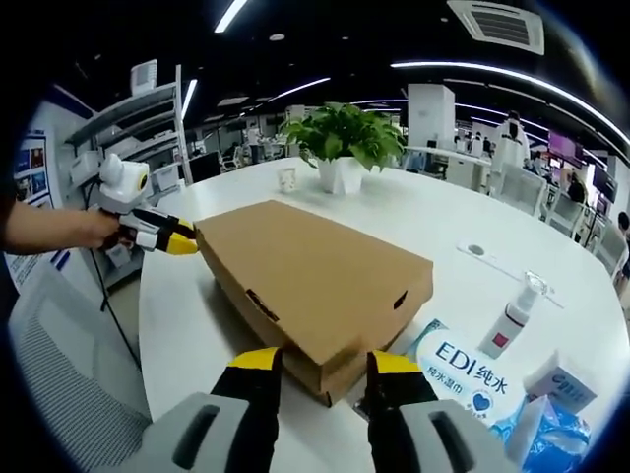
The picture puts the spot at 249,114 at a depth of 205.7in.
In the comparison between the box located at 305,281 and the spot at 255,122, the closer to the camera is the box located at 305,281.
The actual distance between the box located at 305,281 and the blue-and-white tissue pack located at 463,378 is close to 5.6in.
Between the spot at 433,147 and the blue-and-white tissue pack located at 463,378, the one lying at greater depth is the spot at 433,147.
The camera sees the spot at 199,271 at a depth of 13.7in.
The estimated distance from the spot at 199,271 to the spot at 255,122 is 271.7in.
